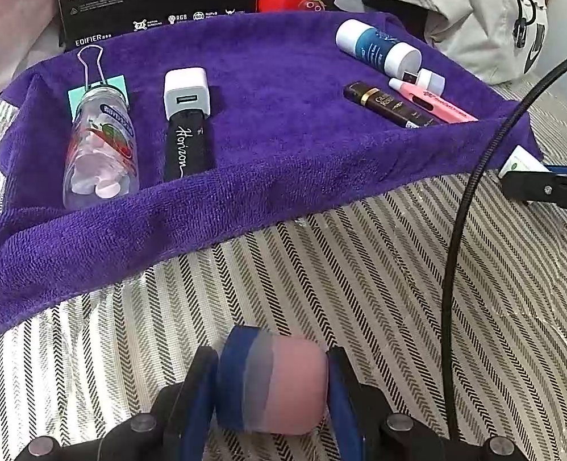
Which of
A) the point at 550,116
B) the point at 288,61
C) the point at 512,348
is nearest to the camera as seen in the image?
the point at 512,348

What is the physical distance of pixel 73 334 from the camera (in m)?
0.122

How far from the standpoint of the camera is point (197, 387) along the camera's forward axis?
8.9 cm

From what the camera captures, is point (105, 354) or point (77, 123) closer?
point (105, 354)

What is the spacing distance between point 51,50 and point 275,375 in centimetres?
38.0

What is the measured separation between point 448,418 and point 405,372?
0.090 ft

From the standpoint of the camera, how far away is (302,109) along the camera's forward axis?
0.744 feet

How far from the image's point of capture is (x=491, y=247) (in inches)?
6.77

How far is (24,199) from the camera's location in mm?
124

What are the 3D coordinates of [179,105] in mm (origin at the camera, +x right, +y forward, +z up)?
(-62, 196, 77)

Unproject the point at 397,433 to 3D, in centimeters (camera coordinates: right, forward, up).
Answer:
(2.7, 6.8, -4.7)

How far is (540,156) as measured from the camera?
0.237 m

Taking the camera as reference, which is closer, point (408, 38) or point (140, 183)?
point (140, 183)

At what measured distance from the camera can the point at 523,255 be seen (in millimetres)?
172

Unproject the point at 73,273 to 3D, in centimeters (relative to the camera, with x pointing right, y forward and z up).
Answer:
(-8.2, 11.8, -1.5)

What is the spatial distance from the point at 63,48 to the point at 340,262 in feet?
1.188

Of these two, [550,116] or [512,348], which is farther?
[550,116]

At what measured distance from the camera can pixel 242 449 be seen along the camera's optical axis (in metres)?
0.102

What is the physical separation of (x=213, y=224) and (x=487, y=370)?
13.6 centimetres

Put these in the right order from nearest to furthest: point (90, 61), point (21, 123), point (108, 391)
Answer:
point (108, 391)
point (21, 123)
point (90, 61)

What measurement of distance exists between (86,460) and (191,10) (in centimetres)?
39.3

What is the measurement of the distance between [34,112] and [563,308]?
1.108 ft

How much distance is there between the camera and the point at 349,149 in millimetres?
152
